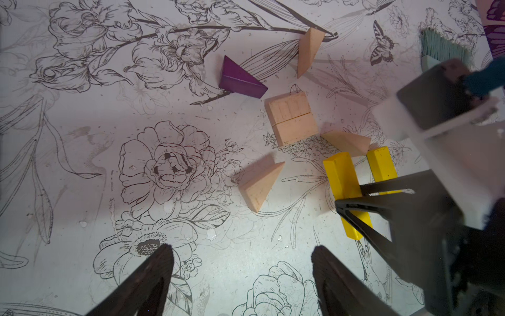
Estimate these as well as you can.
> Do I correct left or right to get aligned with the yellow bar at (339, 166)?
right
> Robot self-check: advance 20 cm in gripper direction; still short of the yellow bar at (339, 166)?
No
